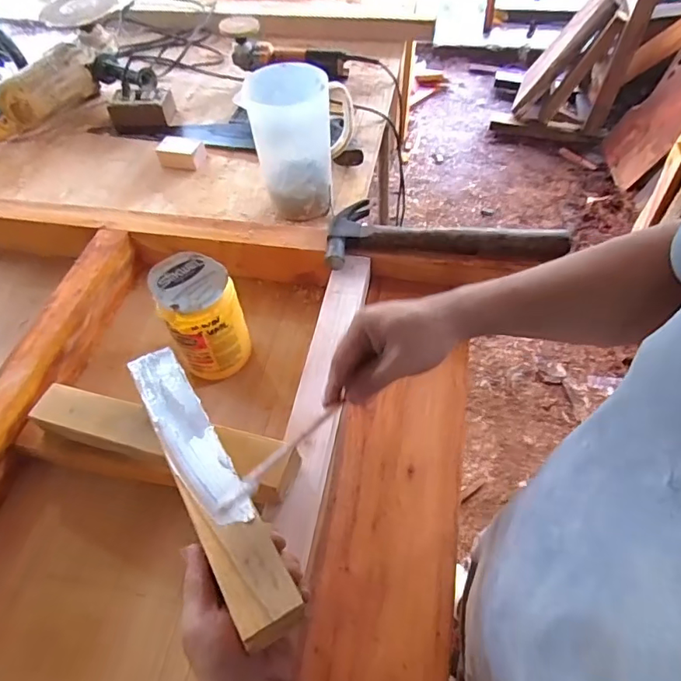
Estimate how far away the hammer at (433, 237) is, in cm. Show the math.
Edge pixels: (326, 242), (570, 232)
Real size across the view ≈ 35.4 cm
Size in the image = sqrt((570 - 326)^2 + (242 - 232)^2) = 244 px
Focal length ≈ 510 px
Depth = focal length * real size / size in the image = 510 * 35.4 / 244 = 74.0 cm
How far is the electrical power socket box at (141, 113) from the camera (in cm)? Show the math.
Edge pixels: (108, 113), (176, 107)
Real size across the view ≈ 14.5 cm
Size in the image = sqrt((176 - 108)^2 + (113 - 107)^2) = 68 px
Depth = focal length * real size / size in the image = 510 * 14.5 / 68 = 108.8 cm
